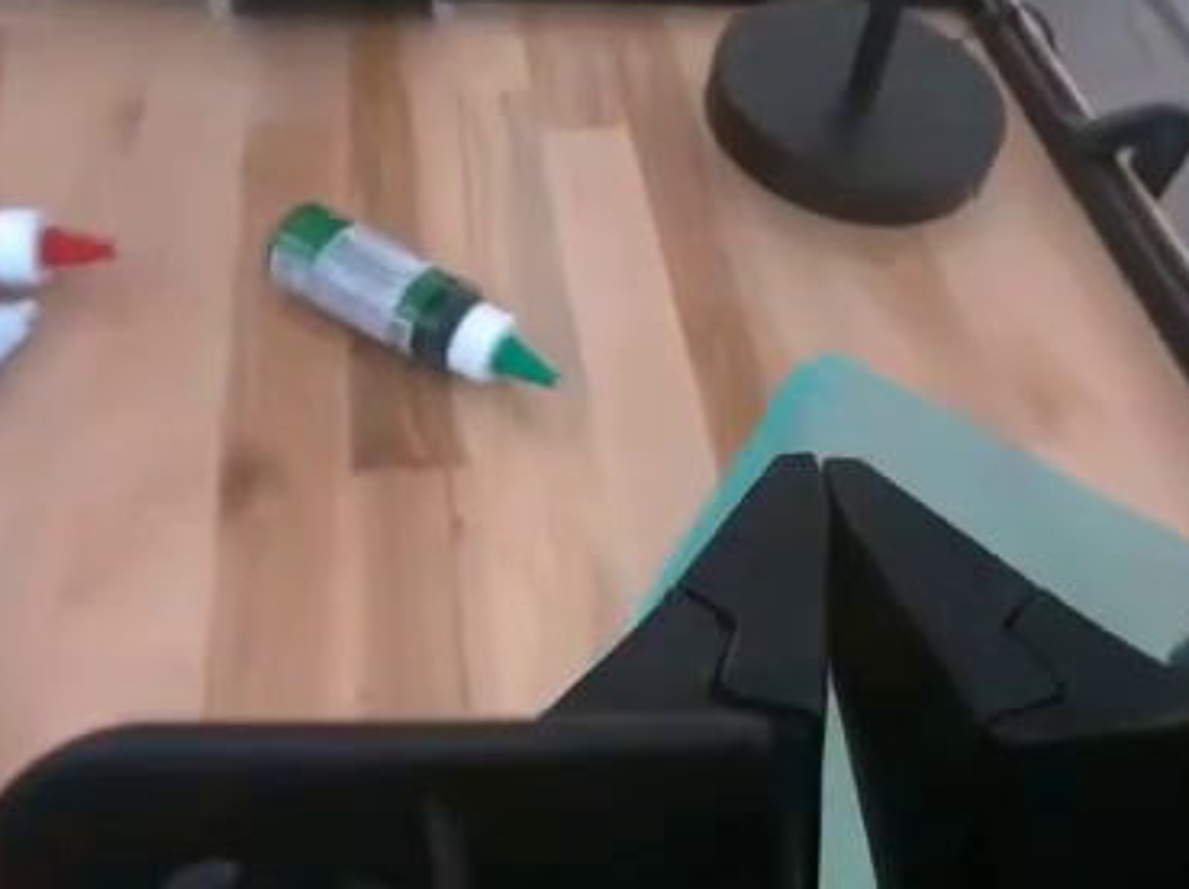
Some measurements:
The bottle at x=346, y=265 and the white cap at x=17, y=272 are 12cm apart.
From the image, the width of the bottle at x=346, y=265 is estimated at 3cm.
The length of the bottle at x=346, y=265 is about 12cm.
